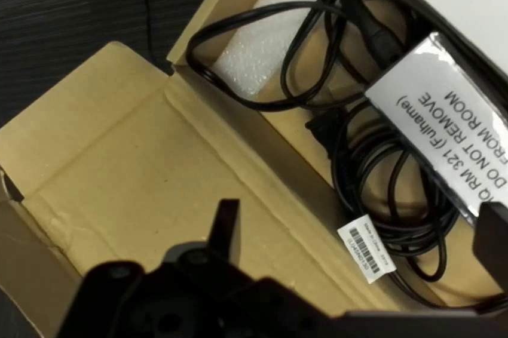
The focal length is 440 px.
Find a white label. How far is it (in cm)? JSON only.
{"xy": [358, 234], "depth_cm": 22.9}
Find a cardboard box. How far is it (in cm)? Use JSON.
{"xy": [92, 186], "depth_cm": 27.3}
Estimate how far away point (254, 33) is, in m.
0.28
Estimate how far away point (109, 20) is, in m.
1.33
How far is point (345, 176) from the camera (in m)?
0.27
